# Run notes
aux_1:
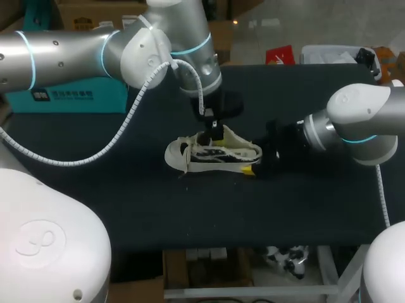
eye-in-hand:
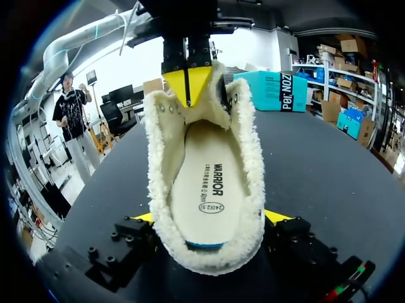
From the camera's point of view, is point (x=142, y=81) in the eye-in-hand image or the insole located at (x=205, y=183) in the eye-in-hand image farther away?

Point (x=142, y=81) in the eye-in-hand image.

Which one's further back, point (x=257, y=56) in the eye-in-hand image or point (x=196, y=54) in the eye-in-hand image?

Point (x=257, y=56) in the eye-in-hand image.

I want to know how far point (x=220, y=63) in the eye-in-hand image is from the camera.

10.0 centimeters.

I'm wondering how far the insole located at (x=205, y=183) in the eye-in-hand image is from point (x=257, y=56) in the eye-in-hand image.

371.8 centimeters.

